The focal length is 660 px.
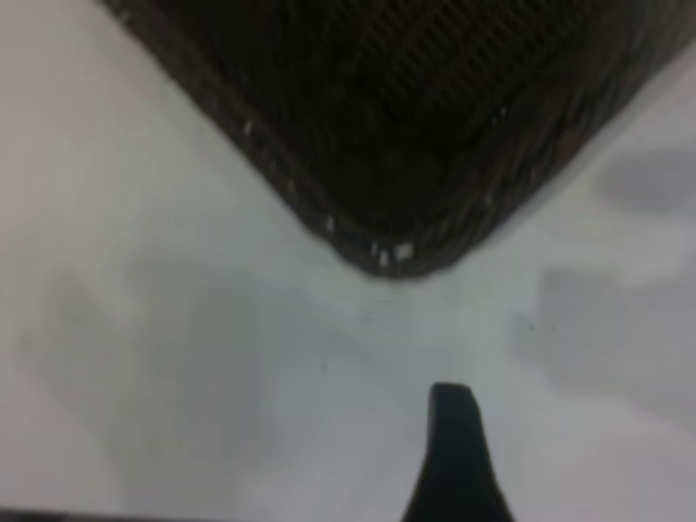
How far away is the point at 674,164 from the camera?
0.292 meters

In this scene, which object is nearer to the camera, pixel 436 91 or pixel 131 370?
pixel 436 91

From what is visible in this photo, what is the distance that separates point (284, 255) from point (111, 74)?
0.147 m

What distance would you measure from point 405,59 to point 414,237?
127 millimetres

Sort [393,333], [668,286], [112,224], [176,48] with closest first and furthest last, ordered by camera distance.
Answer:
[176,48]
[668,286]
[393,333]
[112,224]

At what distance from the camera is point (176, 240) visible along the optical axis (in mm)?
376

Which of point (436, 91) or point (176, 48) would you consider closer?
point (176, 48)

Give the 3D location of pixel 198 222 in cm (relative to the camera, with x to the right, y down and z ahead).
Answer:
(-8.0, -2.5, 37.1)

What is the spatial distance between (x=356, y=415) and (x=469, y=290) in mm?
90

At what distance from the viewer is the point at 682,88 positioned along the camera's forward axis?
0.289 metres

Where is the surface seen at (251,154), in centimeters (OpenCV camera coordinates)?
(-3.4, -4.2, 24.9)

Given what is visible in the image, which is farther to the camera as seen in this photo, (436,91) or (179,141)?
(179,141)

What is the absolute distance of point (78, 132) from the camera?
392 mm

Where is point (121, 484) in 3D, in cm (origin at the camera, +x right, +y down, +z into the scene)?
(-13.3, 13.1, 40.1)

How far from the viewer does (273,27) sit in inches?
13.20

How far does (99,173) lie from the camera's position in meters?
0.389

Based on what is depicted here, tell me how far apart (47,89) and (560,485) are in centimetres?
35.7

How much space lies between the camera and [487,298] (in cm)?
32.2

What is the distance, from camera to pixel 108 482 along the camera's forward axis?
1.327ft

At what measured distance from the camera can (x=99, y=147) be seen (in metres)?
0.388

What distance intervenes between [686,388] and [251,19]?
0.889 ft

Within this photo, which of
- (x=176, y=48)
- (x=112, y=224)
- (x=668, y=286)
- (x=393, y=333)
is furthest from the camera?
(x=112, y=224)

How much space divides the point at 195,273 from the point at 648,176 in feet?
0.775
